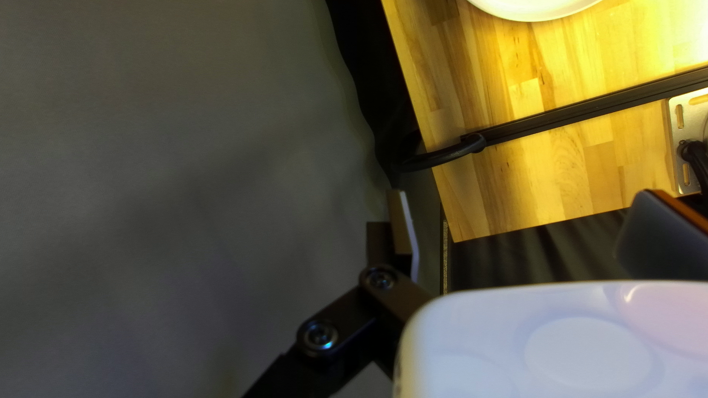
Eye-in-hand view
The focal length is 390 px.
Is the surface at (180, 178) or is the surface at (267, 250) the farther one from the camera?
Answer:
surface at (267, 250)
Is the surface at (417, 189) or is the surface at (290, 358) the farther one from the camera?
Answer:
surface at (417, 189)
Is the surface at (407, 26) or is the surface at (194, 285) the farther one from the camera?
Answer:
surface at (407, 26)
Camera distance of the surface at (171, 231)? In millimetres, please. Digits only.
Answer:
255
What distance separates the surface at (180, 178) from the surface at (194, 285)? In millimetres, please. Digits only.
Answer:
72
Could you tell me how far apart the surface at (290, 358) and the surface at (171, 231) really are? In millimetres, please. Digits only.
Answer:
193
